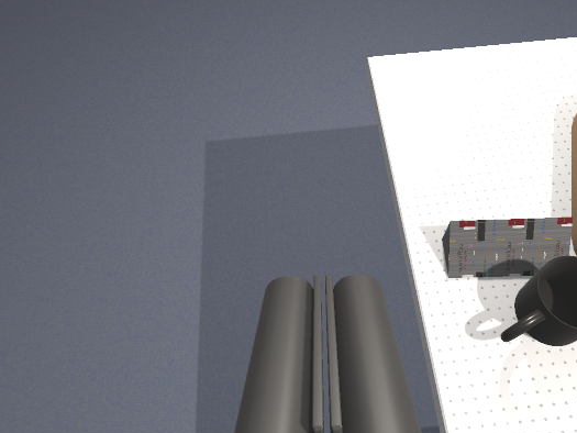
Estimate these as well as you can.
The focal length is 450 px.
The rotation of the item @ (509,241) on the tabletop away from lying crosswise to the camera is 1°.
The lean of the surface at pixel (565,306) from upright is 90°.
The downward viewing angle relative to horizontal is 61°.
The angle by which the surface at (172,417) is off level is 0°.
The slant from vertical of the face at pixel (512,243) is 47°.
